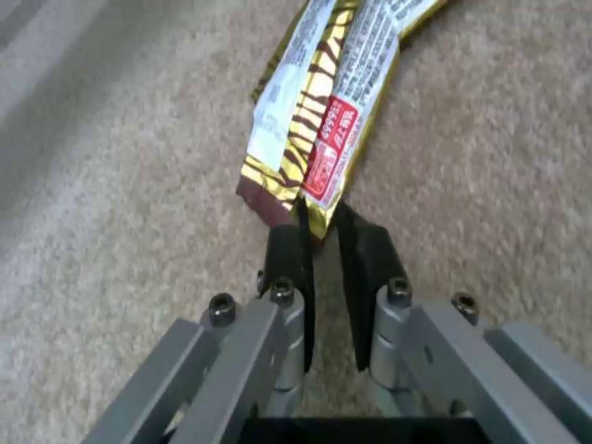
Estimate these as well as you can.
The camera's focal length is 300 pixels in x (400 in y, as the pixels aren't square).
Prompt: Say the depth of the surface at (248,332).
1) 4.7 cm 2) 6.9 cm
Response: 2

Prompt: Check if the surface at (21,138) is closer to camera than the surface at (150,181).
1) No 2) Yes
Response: 1

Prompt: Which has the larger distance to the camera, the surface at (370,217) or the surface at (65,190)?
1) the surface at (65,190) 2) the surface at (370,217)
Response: 1

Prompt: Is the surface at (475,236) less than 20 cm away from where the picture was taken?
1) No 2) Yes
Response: 2

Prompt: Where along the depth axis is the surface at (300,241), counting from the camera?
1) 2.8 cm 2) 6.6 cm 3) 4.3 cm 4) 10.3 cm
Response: 4

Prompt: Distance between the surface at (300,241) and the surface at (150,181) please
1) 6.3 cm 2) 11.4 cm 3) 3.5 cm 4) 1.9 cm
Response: 2

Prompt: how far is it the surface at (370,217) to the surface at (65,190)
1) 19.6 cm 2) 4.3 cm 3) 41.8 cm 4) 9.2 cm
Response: 1

